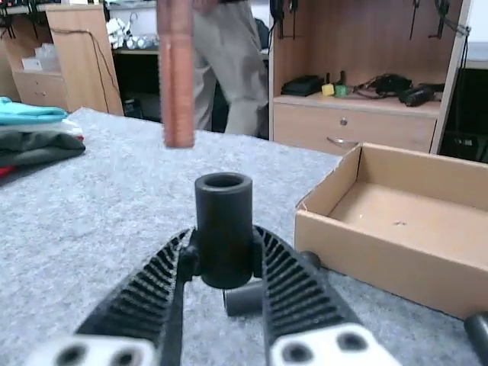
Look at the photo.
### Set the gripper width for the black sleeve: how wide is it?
1.9 centimetres

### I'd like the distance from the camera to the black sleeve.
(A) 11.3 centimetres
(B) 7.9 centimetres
A

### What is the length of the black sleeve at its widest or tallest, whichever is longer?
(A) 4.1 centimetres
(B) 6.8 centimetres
A

